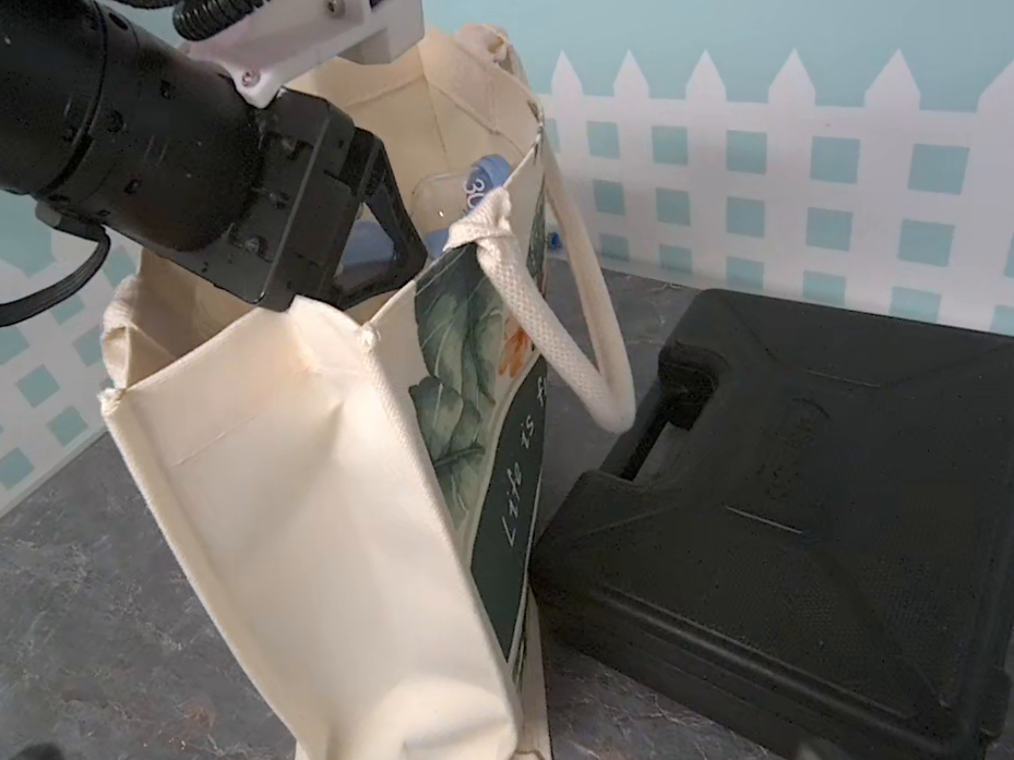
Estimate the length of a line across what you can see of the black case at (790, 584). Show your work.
True span ≈ 22.9 cm
Edges: (729, 728), (904, 320)
Span in the image = √((904 − 729)² + (728 − 320)²) = 444 px
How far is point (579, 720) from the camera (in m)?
0.367
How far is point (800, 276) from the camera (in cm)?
57.0
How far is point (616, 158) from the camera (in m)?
0.622
